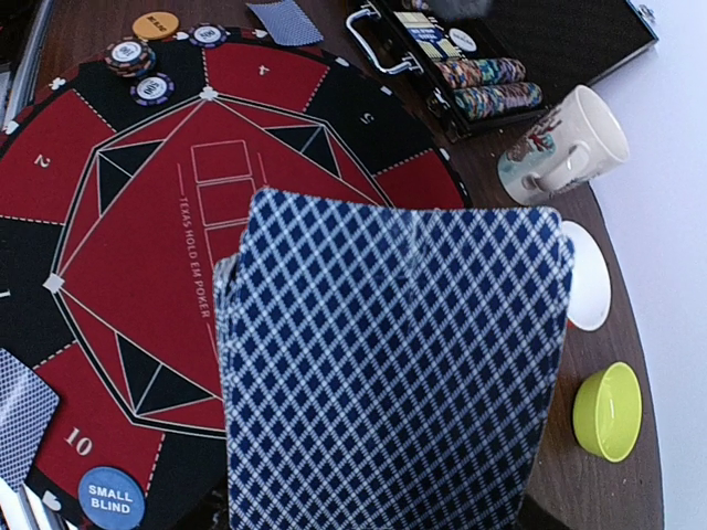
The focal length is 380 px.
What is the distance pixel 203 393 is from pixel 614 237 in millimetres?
584

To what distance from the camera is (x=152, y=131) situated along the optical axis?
26.5 cm

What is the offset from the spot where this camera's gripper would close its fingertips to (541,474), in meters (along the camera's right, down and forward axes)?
(0.192, 0.169, 0.228)

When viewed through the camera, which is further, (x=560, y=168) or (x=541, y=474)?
(x=541, y=474)

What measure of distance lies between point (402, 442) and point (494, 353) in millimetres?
23

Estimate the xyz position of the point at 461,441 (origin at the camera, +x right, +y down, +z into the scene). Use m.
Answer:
(0.019, 0.033, 0.061)

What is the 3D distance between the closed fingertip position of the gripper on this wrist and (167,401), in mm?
185

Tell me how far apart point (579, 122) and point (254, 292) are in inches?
13.78

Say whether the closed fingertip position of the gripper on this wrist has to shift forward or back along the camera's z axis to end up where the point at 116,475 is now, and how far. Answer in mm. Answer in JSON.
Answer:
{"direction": "forward", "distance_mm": 92}

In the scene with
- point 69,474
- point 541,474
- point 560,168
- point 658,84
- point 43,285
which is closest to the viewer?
point 69,474

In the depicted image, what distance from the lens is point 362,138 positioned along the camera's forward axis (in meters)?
0.34

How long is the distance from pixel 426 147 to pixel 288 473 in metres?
0.36

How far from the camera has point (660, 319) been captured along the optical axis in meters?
0.43

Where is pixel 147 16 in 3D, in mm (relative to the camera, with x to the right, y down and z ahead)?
(-221, -257, 290)

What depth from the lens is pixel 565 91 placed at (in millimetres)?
450

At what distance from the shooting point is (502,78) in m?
0.43

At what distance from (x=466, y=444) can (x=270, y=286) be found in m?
0.05

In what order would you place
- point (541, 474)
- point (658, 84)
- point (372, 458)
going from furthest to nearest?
point (658, 84), point (541, 474), point (372, 458)

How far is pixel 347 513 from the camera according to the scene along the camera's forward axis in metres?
0.06

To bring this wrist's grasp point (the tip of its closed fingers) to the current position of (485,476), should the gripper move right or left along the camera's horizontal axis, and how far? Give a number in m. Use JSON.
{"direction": "right", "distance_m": 0.022}

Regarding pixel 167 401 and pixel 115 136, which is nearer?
pixel 167 401

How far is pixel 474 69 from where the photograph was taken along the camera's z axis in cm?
39.8

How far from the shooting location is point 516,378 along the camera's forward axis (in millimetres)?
59

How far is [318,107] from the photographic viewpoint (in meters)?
0.34

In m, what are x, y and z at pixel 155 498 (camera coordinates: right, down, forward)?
(-0.137, 0.159, 0.192)

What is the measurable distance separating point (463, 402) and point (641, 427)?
0.58 m

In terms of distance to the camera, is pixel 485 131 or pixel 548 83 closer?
pixel 485 131
